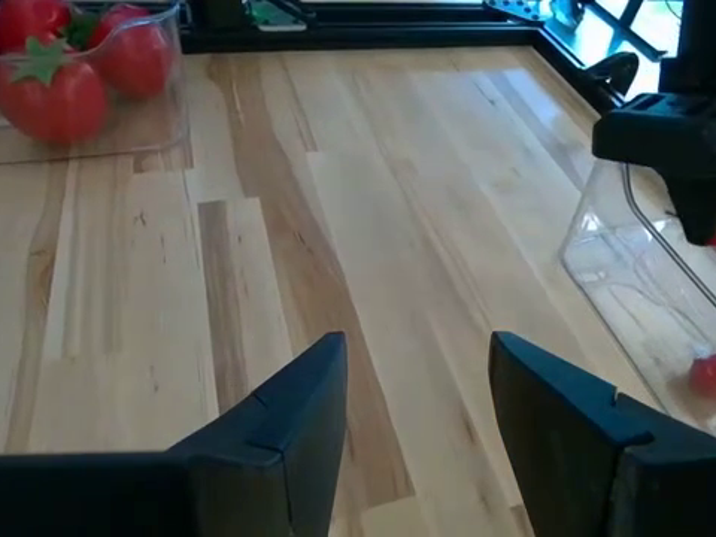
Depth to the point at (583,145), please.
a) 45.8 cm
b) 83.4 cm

a

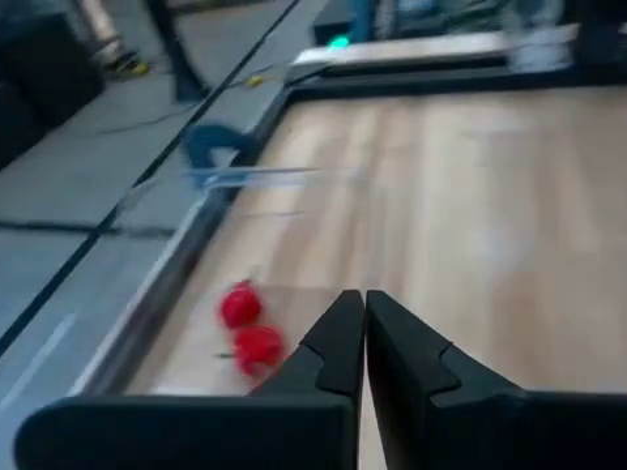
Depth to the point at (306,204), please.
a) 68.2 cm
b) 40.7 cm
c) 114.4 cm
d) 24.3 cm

b

